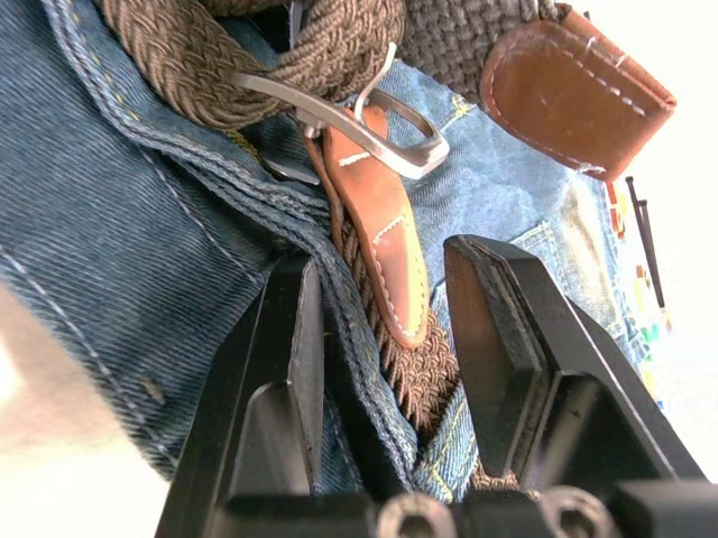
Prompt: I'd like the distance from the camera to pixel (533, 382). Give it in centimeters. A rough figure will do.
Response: 6 cm

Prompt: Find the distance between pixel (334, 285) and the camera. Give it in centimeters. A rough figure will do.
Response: 9 cm

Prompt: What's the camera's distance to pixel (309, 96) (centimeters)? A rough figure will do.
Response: 8 cm

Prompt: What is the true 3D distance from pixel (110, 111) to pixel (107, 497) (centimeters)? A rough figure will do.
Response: 7 cm

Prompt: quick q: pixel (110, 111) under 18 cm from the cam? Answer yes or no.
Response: yes

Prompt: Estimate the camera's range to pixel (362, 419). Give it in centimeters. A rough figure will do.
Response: 9 cm

